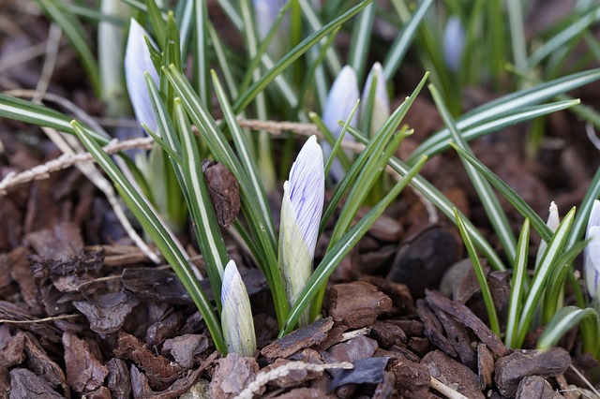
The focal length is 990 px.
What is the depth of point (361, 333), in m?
0.289
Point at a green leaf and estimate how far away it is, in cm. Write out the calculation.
Location: (155, 233)
Endpoints: (74, 121), (224, 351)
Apparent size = √((224 - 74)² + (351 - 121)²) = 275 px
Real size ≈ 7.8 cm
Depth = focal length × real size / apparent size = 990 × 7.8 / 275 = 28.1 cm
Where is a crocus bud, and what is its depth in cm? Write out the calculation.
Location: (301, 220)
Endpoints: (301, 325), (312, 136)
Apparent size = √((312 - 301)² + (325 - 136)²) = 189 px
Real size ≈ 5.4 cm
Depth = focal length × real size / apparent size = 990 × 5.4 / 189 = 28.3 cm
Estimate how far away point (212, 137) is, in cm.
28.1
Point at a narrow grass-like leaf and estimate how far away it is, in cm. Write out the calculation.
Location: (242, 177)
Endpoints: (174, 68), (287, 310)
Apparent size = √((287 - 174)² + (310 - 68)²) = 267 px
Real size ≈ 7.6 cm
Depth = focal length × real size / apparent size = 990 × 7.6 / 267 = 28.2 cm
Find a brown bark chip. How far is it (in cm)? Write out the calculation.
Location: (468, 321)
Endpoints: (427, 289), (507, 352)
Apparent size = √((507 - 427)² + (352 - 289)²) = 102 px
Real size ≈ 3.1 cm
Depth = focal length × real size / apparent size = 990 × 3.1 / 102 = 30.1 cm
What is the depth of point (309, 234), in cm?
28.3
